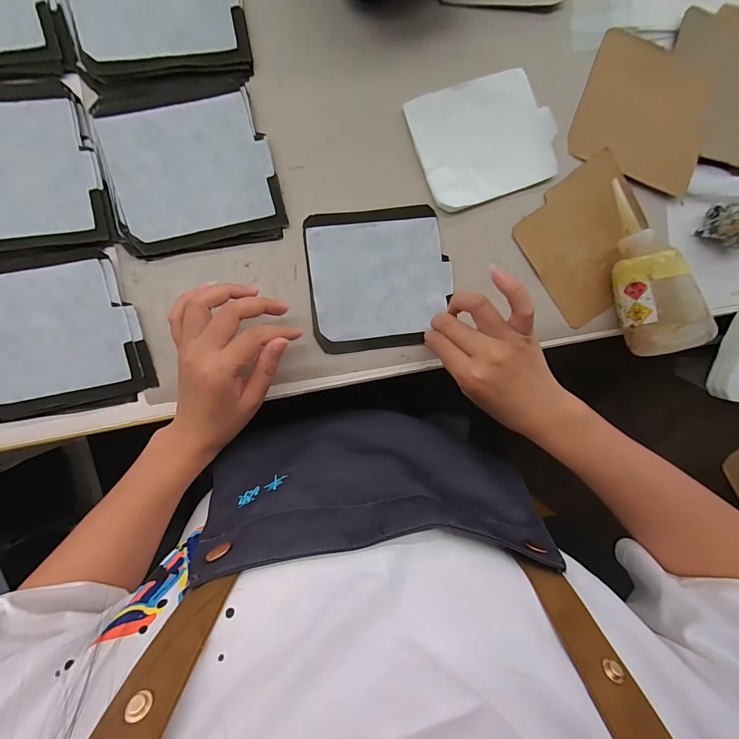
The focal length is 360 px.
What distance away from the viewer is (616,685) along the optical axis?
0.583 ft

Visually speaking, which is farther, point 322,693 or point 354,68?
point 354,68

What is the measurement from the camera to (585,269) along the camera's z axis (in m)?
0.37

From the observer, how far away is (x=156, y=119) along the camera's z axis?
1.037 ft

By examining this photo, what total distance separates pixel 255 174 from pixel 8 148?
0.20m

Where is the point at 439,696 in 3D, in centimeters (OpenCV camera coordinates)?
(3.2, 15.2, 16.8)

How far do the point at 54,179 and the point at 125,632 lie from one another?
0.35 m

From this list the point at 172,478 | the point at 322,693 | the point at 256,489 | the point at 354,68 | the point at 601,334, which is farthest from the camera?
the point at 601,334

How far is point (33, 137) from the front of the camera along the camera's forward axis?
30.5 centimetres

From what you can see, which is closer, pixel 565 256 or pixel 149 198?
pixel 149 198

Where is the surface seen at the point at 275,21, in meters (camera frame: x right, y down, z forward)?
(-0.085, -0.313, 0.326)

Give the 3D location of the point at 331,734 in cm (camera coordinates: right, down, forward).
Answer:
(-1.6, 15.5, 15.4)

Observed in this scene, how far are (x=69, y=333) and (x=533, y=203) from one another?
0.45 meters

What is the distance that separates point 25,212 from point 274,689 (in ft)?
1.31

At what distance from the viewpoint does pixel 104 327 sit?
0.32 meters

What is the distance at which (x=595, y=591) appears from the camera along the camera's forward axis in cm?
22.6

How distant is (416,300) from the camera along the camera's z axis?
356 mm

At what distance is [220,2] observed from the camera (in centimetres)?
31.0

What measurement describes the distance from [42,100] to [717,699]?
1.982ft

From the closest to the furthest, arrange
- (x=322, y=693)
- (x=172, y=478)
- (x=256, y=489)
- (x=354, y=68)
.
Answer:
1. (x=322, y=693)
2. (x=256, y=489)
3. (x=172, y=478)
4. (x=354, y=68)

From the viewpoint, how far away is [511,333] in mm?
284

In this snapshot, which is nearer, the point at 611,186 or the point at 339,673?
the point at 339,673

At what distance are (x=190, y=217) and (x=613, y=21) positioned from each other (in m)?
0.45
